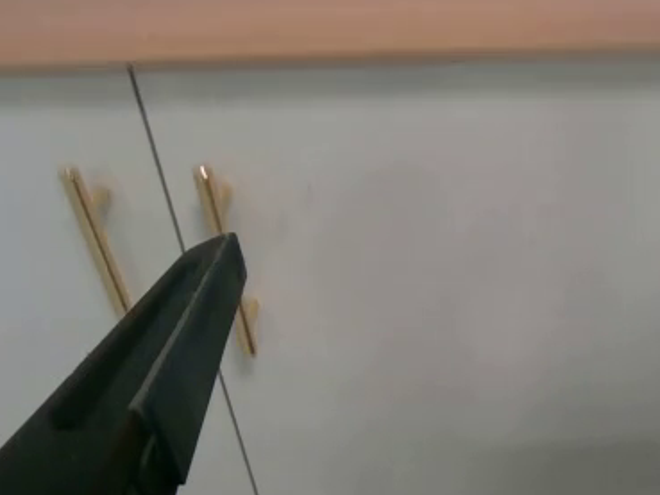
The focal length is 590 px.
What's the camera depth reading for the spot at (585,234)?
Answer:
~370 mm.
The spot at (317,320) or the spot at (158,131): which one is farther away from the camera?
Answer:
The spot at (317,320).
Is the spot at (106,59) nearer the camera than the spot at (480,311) is? Answer yes or no.
Answer:
Yes.
Estimate the camera's range to the spot at (219,33).
Answer:
~327 mm.
